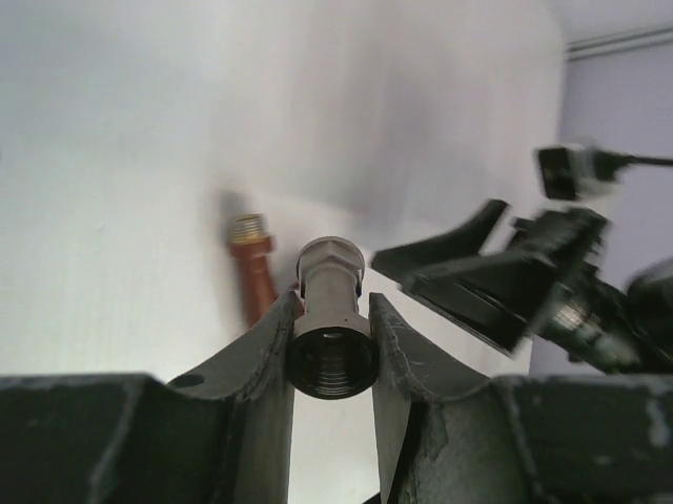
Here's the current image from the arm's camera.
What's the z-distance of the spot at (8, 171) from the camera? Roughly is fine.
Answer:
16 cm
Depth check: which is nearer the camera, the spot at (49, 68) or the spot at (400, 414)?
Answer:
the spot at (400, 414)
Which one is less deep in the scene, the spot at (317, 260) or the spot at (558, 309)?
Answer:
the spot at (317, 260)
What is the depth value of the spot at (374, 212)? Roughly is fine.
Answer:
36 cm
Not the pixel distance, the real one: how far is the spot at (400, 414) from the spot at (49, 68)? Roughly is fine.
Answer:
20 cm
